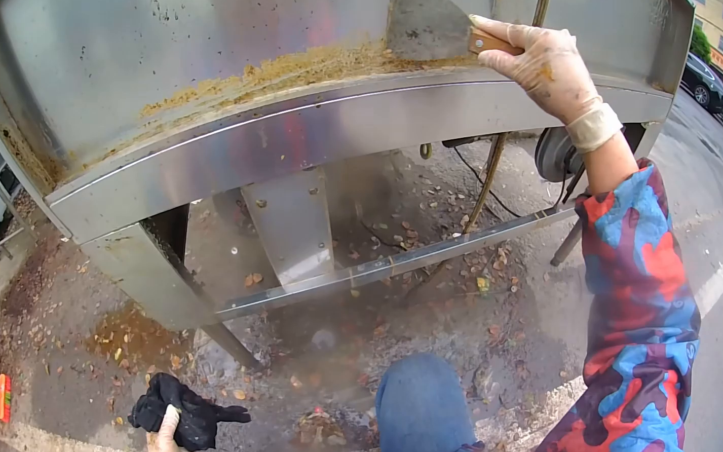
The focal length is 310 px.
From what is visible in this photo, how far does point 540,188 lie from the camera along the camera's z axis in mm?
1363

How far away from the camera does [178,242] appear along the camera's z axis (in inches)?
27.21

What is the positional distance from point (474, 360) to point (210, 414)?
0.804 metres

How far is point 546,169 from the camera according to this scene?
63.9cm

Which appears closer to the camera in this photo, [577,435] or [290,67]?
[577,435]

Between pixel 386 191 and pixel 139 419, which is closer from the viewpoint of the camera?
pixel 139 419

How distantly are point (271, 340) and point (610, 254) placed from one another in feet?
3.138

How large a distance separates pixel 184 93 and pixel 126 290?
33.5cm

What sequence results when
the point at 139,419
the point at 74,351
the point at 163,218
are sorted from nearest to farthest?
1. the point at 139,419
2. the point at 163,218
3. the point at 74,351

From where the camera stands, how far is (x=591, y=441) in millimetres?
153

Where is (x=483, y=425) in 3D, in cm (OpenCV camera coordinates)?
(37.5, 58.0, 72.8)

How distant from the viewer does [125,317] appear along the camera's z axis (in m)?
0.972

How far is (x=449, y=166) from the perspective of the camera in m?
1.475

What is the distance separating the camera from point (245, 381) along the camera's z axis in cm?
83.0

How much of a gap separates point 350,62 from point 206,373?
0.982 m

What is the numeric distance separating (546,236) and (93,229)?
1.445m

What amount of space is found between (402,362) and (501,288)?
68.4cm

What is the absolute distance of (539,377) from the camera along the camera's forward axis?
0.798m

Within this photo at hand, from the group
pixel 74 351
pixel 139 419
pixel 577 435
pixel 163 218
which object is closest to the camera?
pixel 577 435

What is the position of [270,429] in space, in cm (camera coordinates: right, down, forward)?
(-25.5, 58.6, 72.5)

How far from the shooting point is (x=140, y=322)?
0.967 m

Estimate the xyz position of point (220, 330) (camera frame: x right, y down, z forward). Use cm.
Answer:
(-34.9, 25.7, 67.8)
